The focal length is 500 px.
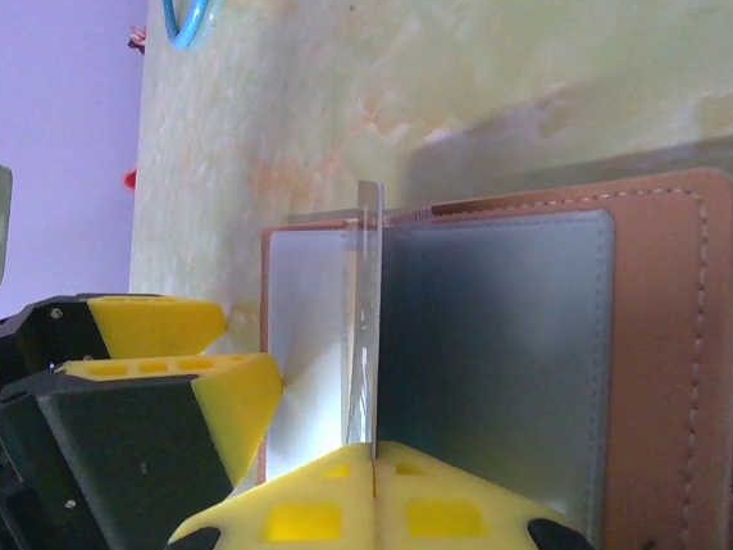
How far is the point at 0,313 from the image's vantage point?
0.556 m

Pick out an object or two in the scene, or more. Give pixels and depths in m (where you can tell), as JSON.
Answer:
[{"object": "held card", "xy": [368, 298]}, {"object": "card holder", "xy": [669, 349], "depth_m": 0.068}]

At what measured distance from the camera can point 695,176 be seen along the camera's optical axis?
6.7 cm

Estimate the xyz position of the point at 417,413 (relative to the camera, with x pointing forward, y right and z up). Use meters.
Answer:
(0.110, 0.011, -0.030)

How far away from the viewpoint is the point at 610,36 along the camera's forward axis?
0.276 ft

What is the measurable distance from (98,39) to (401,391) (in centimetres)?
66.0

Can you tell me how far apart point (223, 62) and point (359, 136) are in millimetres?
174

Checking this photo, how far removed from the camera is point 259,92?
0.232 meters

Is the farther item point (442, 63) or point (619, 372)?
point (442, 63)

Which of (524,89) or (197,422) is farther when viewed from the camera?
(197,422)

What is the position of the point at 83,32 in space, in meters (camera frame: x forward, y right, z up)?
(0.584, -0.337, 0.288)

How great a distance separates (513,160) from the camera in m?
0.101

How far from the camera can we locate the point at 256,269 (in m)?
0.222

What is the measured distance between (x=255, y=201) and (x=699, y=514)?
0.199m

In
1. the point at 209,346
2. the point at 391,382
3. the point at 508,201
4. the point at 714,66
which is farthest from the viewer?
the point at 209,346

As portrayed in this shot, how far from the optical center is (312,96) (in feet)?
0.599

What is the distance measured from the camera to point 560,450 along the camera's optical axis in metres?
0.080

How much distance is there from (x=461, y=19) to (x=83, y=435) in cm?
13.6
